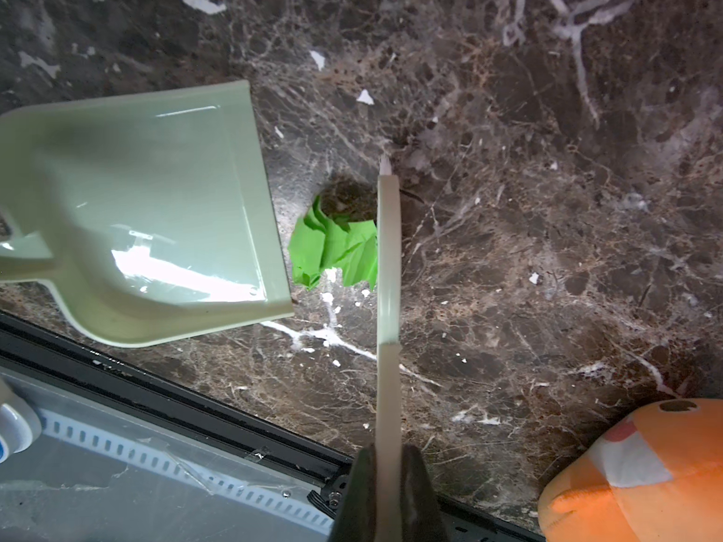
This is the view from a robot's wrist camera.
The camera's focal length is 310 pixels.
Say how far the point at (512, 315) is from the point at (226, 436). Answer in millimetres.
275 millimetres
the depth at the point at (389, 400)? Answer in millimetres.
87 millimetres
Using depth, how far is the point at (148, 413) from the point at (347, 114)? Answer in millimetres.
298 millimetres
